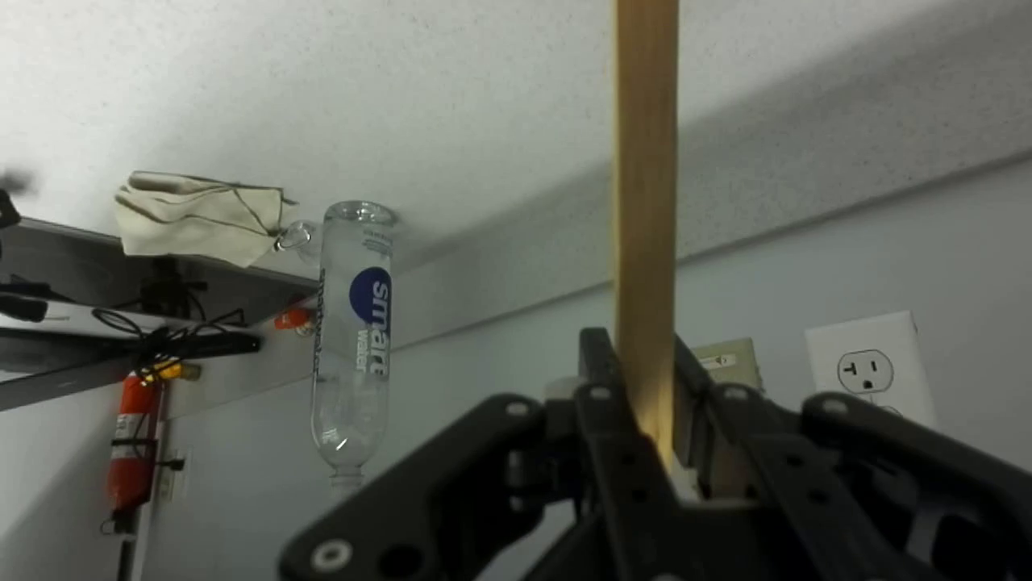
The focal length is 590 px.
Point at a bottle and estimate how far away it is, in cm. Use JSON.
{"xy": [352, 317], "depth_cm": 57.2}
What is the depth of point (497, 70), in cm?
43.1
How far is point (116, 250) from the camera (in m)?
0.711
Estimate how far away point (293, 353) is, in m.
1.023
